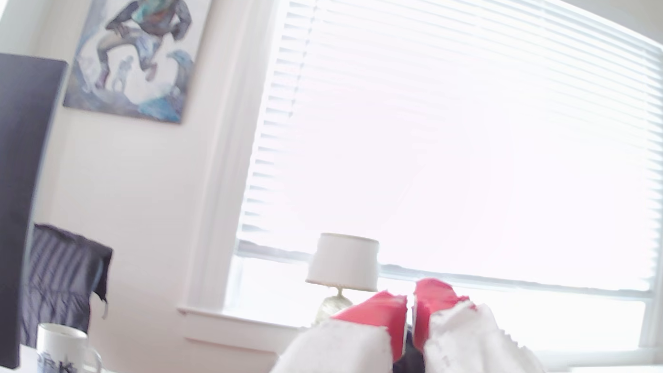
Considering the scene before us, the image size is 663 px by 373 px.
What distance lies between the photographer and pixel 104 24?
1026mm

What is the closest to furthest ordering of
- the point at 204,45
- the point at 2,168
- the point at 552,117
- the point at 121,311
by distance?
the point at 2,168 → the point at 121,311 → the point at 204,45 → the point at 552,117

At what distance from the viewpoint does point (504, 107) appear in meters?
1.138

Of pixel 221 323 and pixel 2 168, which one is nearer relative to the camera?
pixel 2 168

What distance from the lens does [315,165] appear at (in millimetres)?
1054

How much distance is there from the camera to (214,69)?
1.053m

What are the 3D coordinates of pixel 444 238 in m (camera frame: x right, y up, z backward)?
(0.210, -0.096, -1.080)

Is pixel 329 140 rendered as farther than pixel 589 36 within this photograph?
No

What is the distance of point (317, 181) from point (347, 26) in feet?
1.004

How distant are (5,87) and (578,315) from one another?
1.119m

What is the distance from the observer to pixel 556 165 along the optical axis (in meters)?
1.147

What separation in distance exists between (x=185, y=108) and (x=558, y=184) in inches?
29.57

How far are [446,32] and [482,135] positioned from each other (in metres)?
0.222

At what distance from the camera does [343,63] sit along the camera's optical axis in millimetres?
1086

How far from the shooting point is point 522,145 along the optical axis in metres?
1.136

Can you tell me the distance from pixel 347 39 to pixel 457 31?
0.766 ft

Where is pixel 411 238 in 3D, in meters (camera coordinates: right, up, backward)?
(0.146, -0.095, -1.068)

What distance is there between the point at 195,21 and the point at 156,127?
0.715 ft

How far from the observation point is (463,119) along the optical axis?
1.117 m

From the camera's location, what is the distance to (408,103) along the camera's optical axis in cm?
109.9

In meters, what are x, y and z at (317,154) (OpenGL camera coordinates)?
(-0.025, 0.057, -1.056)

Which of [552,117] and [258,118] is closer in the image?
[258,118]

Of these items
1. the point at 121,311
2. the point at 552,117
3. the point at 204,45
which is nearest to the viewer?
the point at 121,311
